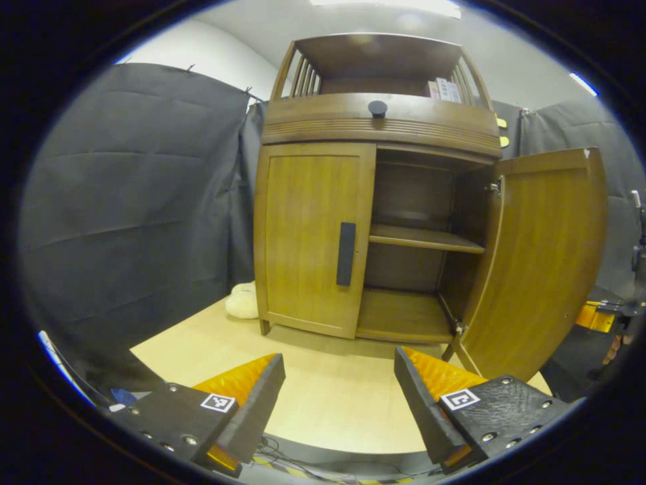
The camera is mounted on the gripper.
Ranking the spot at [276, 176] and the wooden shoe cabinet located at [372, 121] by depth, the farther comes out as the spot at [276, 176].
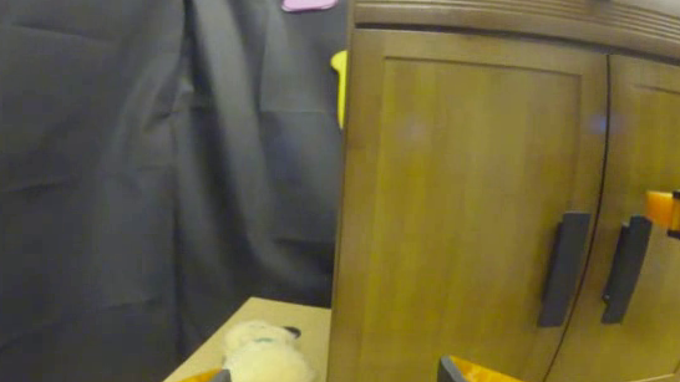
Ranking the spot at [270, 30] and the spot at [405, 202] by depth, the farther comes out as the spot at [270, 30].
